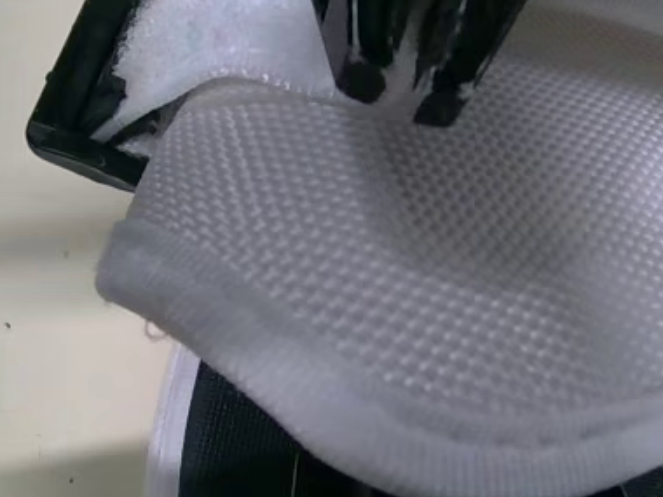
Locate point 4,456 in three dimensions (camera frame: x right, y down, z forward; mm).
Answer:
(-53, 34, 113)

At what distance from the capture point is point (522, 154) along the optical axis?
0.235 ft

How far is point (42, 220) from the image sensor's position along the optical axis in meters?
0.126

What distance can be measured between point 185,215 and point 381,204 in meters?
0.018

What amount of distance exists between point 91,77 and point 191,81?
0.014 meters

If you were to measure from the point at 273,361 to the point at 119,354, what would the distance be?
70 mm

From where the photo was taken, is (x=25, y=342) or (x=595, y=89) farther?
(x=25, y=342)

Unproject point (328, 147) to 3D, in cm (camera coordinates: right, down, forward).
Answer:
(0.0, -1.0, 6.7)

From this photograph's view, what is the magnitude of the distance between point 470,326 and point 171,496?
76 mm

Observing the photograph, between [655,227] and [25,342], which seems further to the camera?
[25,342]

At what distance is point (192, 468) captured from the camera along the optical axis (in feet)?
0.370

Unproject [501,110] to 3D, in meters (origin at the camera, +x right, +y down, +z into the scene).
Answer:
(0.018, -0.015, 0.073)

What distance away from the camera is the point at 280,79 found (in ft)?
0.239

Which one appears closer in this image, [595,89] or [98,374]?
[595,89]

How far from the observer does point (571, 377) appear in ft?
0.196

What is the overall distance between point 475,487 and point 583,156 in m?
0.037

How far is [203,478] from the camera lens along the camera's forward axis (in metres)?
0.112

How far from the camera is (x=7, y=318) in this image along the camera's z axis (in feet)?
0.392

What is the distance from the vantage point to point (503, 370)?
0.059 metres

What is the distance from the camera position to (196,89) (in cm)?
7.2

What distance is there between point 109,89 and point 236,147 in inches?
0.88
